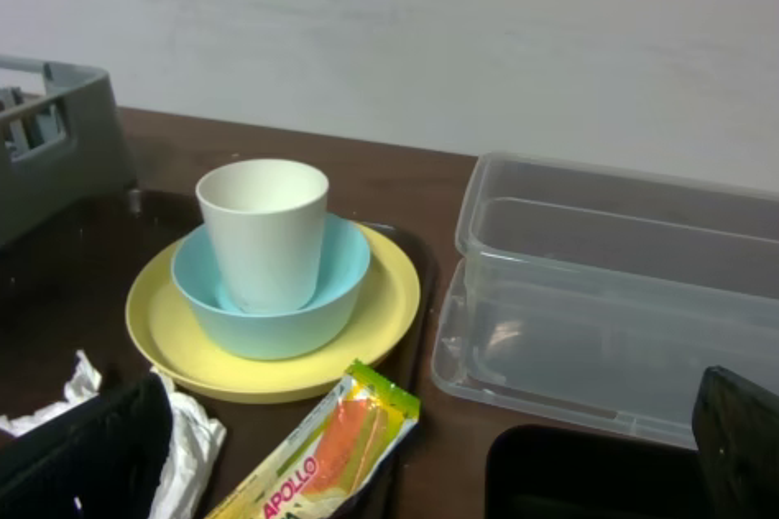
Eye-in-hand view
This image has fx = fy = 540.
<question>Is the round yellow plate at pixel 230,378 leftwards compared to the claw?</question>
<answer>yes</answer>
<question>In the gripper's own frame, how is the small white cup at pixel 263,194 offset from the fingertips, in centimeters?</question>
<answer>The fingertips will meet the small white cup at pixel 263,194 after a gripper-frame move of 10.3 centimeters to the left, 5.5 centimeters down and 24.9 centimeters forward.</answer>
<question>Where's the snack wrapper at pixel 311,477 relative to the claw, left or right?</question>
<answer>I'm going with left.</answer>
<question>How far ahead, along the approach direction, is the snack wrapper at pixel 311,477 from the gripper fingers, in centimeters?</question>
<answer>Approx. 10.1 centimeters.</answer>
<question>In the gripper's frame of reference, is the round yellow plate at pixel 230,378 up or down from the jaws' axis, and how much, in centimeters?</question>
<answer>Go 13.4 centimeters down.</answer>
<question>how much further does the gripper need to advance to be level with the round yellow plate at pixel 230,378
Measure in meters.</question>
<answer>0.165 meters in the pointing direction.</answer>
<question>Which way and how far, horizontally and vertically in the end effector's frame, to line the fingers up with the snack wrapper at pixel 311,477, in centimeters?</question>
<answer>The in-plane displacement from the gripper axis to the snack wrapper at pixel 311,477 amounts to 5.1 centimeters to the left and 13.6 centimeters down.</answer>
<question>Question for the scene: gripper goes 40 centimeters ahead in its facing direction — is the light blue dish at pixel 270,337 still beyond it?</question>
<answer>no</answer>
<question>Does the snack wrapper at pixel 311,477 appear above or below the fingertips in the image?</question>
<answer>The snack wrapper at pixel 311,477 appears below the fingertips in the image.</answer>
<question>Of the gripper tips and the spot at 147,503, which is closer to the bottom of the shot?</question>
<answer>The spot at 147,503 is closer to the bottom edge than the gripper tips.</answer>
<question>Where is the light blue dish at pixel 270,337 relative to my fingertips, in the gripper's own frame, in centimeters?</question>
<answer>Go 8.6 centimeters to the left, 11.3 centimeters down and 17.5 centimeters forward.</answer>
